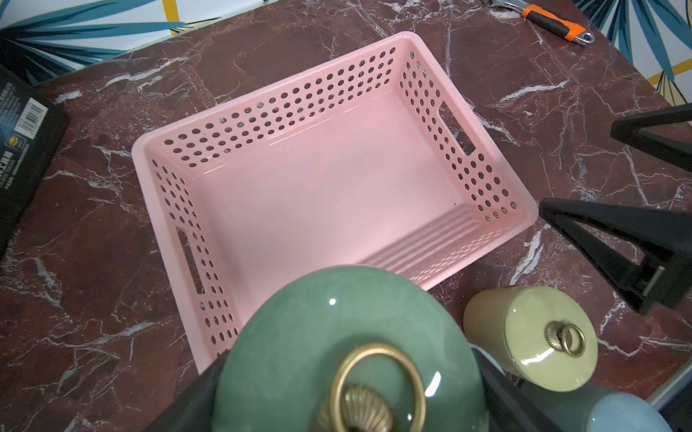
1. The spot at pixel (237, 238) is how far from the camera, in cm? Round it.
Roughly 32 cm
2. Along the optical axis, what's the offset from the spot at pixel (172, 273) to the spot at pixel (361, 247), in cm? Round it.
Roughly 9 cm
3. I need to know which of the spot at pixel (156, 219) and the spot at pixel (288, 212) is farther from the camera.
The spot at pixel (288, 212)
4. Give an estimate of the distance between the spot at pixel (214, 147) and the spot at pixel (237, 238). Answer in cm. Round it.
Roughly 11 cm
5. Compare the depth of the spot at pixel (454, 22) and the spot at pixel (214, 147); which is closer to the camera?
The spot at pixel (214, 147)
